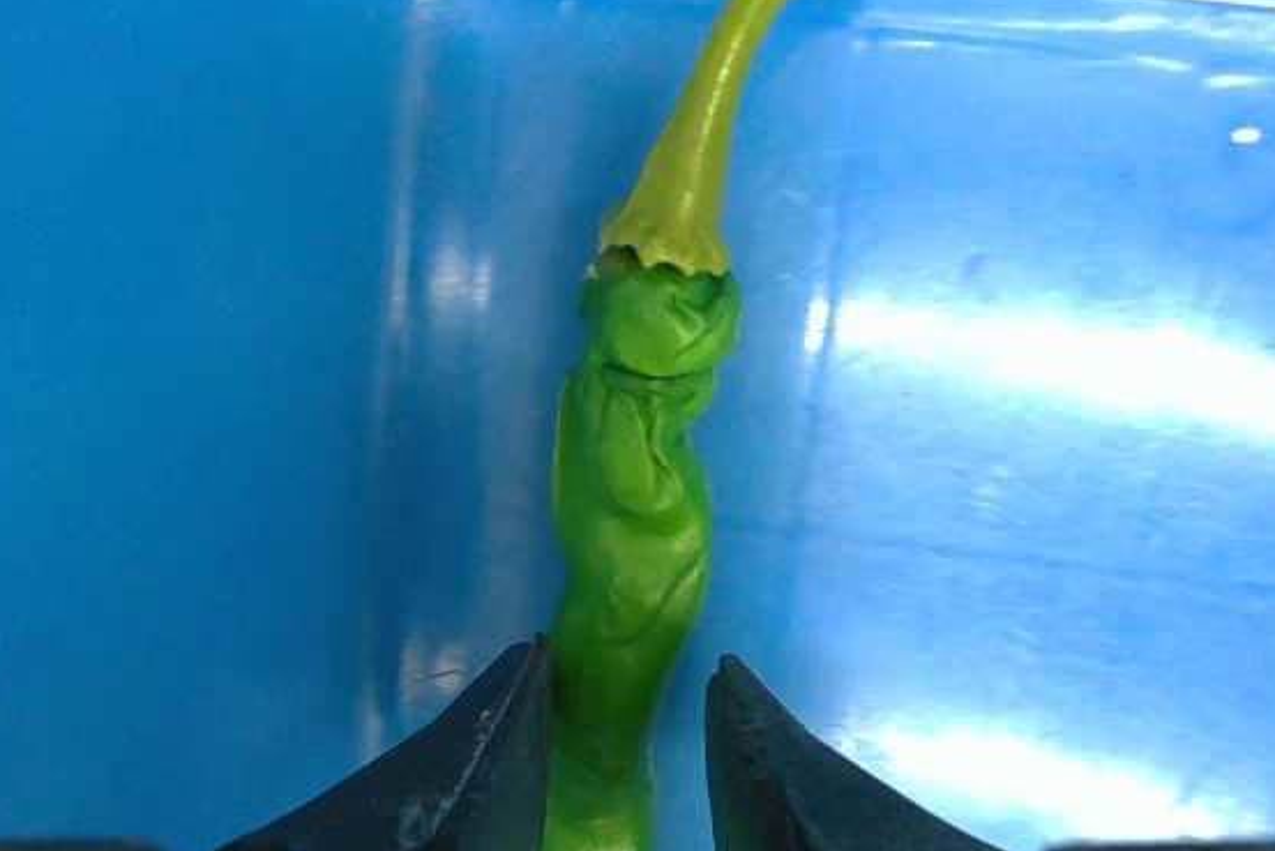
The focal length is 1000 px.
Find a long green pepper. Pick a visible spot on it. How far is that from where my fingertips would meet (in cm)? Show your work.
Where the fingertips would meet: at (626, 675), depth ~ 14.9 cm
Long green pepper: at (630, 517), depth ~ 13.4 cm
Ahead = object depth - fingertip depth = 13.4 - 14.9 = -1.5 cm
Right of the fingertips ~ 0.1 cm
Down from the fingertips ~ -2.3 cm
Distance = sqrt(ahead**2 + right**2 + down**2) = sqrt((-1.5)**2 + 0.1**2 + (-2.3)**2) = 2.7 cm
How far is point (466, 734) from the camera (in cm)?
10.6
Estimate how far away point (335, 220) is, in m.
0.134
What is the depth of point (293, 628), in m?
0.144
